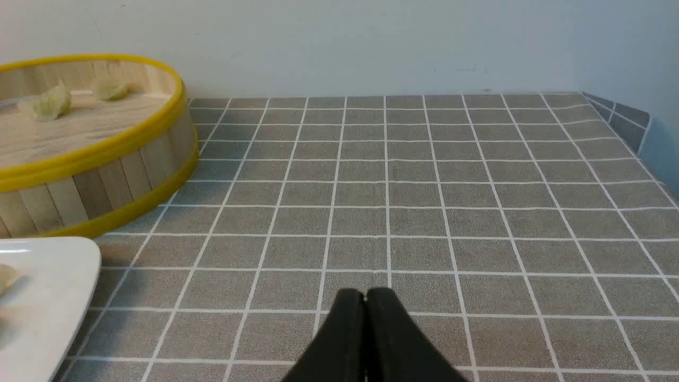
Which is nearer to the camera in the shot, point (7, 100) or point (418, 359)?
point (418, 359)

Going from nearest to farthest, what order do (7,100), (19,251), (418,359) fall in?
(418,359) → (19,251) → (7,100)

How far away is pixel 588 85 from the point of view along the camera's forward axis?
580mm

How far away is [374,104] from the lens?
1.883 ft

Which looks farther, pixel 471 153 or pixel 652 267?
pixel 471 153

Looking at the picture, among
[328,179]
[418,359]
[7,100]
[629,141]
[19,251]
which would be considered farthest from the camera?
[629,141]

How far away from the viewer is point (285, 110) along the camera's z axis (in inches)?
22.38

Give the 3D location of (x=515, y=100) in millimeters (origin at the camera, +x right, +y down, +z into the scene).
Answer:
(198, -119, 576)

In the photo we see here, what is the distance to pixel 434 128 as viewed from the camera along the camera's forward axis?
1.708 ft

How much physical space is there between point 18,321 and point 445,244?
294 mm

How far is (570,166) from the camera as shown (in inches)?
18.09

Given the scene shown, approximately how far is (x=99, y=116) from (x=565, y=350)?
47.1 centimetres

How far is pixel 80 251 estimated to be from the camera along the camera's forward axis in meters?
0.338

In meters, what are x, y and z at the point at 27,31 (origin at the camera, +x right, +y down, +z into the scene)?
(-0.376, -0.196, 0.561)

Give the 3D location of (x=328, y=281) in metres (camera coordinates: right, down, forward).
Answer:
(-0.015, 0.058, 0.337)

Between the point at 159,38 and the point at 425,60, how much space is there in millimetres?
310

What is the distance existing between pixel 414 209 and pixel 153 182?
0.221 m

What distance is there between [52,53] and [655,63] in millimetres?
712

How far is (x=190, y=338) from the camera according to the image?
0.301 metres

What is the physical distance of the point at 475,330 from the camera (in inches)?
11.78

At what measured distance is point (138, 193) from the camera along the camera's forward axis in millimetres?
397

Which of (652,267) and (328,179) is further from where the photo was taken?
(328,179)

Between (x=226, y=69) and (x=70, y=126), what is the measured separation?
18.3 cm
